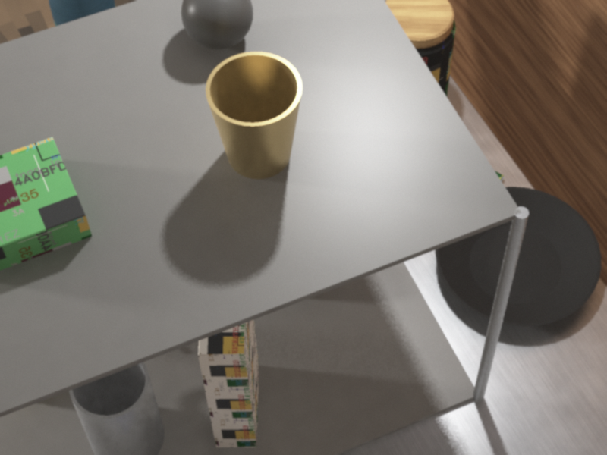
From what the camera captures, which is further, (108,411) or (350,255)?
(108,411)

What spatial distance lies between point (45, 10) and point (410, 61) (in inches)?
71.37

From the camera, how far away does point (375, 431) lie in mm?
1112

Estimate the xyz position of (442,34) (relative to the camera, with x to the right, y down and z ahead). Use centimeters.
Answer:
(13.7, -19.0, 118.7)

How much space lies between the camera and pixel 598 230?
1.463 metres

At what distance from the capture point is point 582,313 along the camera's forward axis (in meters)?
1.182

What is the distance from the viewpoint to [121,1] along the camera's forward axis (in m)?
2.629

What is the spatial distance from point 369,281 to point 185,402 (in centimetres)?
21.9

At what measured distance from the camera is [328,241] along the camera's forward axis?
0.866m

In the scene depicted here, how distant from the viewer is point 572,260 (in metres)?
1.206

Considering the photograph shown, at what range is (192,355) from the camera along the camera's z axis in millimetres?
1159

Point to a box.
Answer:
(231,384)

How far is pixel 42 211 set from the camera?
0.851m

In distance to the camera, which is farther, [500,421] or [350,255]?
[500,421]

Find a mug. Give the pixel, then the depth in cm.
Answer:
(127, 425), 102.0 cm

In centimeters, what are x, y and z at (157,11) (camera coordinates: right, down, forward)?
(-12.0, -17.7, 99.3)

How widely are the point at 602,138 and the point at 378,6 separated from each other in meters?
0.471

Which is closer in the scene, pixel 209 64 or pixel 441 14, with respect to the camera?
pixel 209 64

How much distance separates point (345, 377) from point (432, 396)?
0.084m
